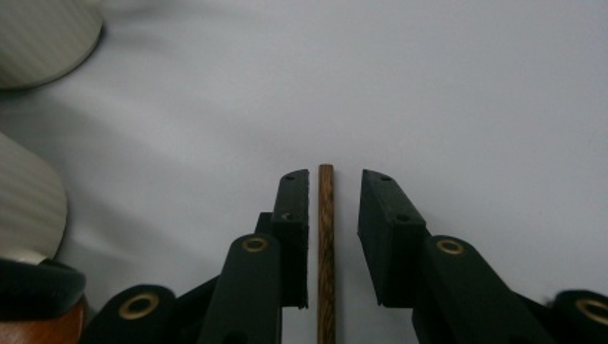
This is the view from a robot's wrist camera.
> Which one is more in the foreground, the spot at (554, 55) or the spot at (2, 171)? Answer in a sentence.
The spot at (554, 55) and the spot at (2, 171) differ in depth, and the closer of them is the spot at (2, 171).
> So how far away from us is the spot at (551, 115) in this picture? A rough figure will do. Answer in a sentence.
The camera's distance to the spot at (551, 115) comes out to 6 in.
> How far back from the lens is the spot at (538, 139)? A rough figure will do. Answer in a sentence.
The z-distance from the camera to the spot at (538, 139) is 6 in.
